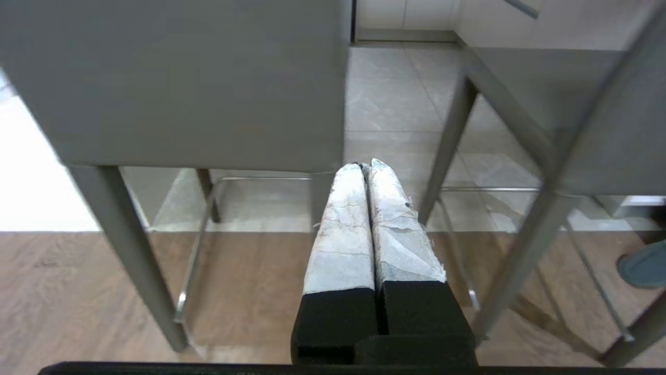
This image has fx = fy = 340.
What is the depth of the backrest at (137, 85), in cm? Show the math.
Real size ~ 36.1 cm
Opposite edges: (14, 85), (344, 85)
Size in pixels = 344 - 14 = 330 px
Distance from the camera = focal length * real size / size in pixels = 340 * 36.1 / 330 = 37.2 cm
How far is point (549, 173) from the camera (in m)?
0.445
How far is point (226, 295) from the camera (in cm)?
89.8
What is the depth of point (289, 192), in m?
1.204
